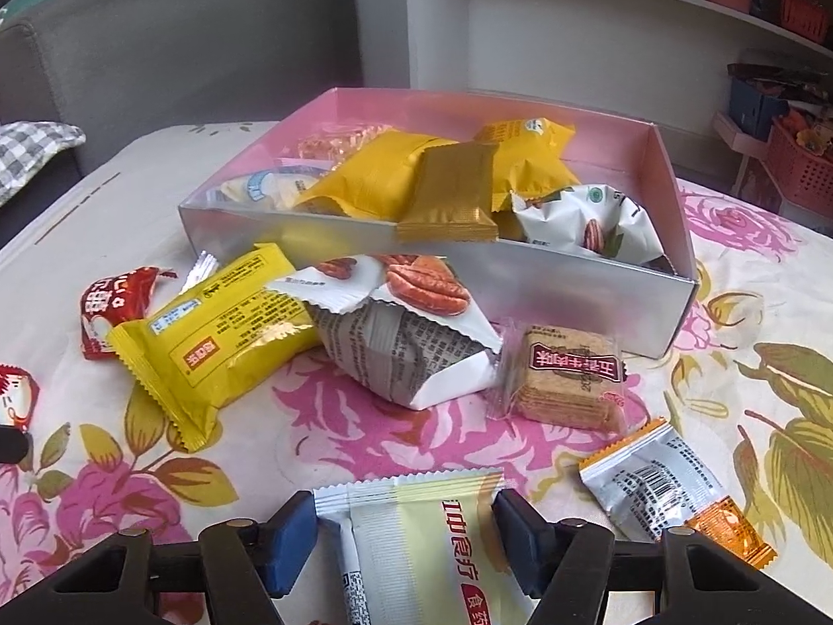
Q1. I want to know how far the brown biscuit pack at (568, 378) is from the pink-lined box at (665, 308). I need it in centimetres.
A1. 6 cm.

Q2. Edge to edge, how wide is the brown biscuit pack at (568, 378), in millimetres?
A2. 48 mm.

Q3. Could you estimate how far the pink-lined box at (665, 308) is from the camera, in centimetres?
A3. 18 cm.

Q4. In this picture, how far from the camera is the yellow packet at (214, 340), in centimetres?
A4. 19 cm.

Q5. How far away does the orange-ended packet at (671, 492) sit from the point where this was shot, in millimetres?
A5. 152 mm.

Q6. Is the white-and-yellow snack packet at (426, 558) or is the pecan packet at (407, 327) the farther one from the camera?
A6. The pecan packet.

